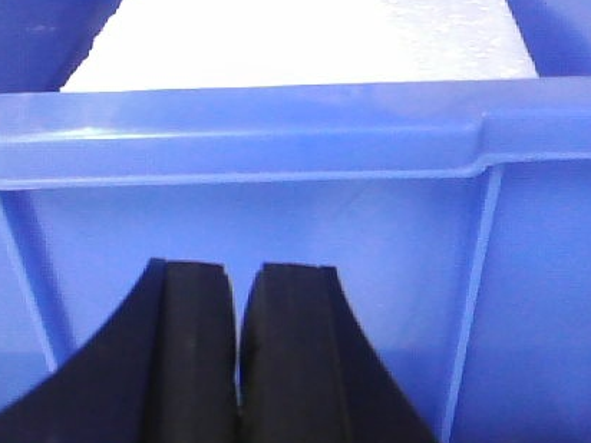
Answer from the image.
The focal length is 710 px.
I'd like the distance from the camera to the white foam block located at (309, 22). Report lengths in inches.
About 16.7 inches

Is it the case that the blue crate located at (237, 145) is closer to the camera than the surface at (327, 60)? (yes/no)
Yes

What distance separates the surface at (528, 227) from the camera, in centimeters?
About 20.8 centimeters

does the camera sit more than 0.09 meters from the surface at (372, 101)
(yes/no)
Yes

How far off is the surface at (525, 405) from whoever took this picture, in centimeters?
About 26.6 centimeters

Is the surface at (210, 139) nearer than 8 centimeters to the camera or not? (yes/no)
No

